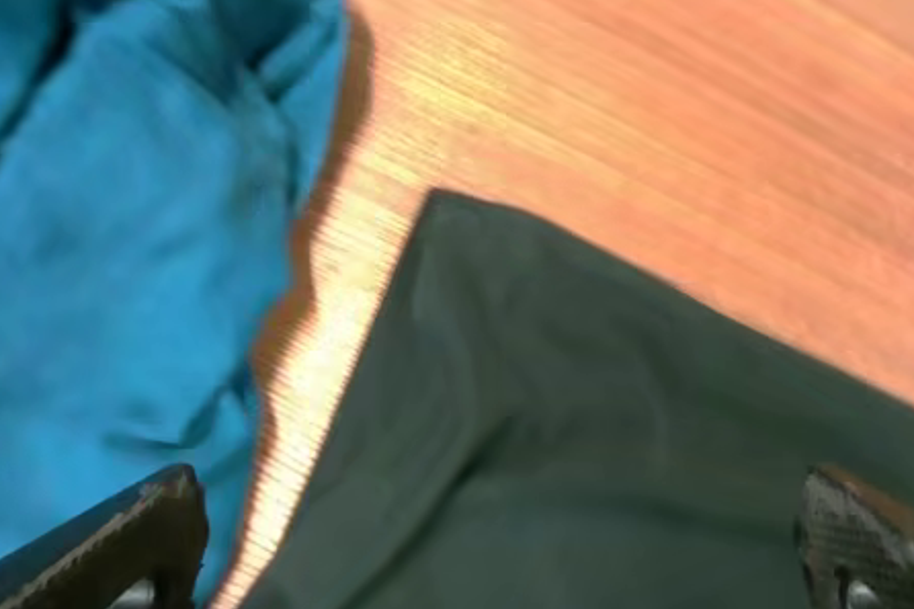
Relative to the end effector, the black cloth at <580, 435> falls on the right.
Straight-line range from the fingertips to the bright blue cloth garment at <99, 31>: 19.6 cm.
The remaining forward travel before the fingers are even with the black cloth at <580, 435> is 13.4 cm.
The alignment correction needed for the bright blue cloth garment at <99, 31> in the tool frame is 12.6 cm left and 4.6 cm up.
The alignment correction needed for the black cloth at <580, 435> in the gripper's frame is 2.9 cm right and 10.4 cm down.
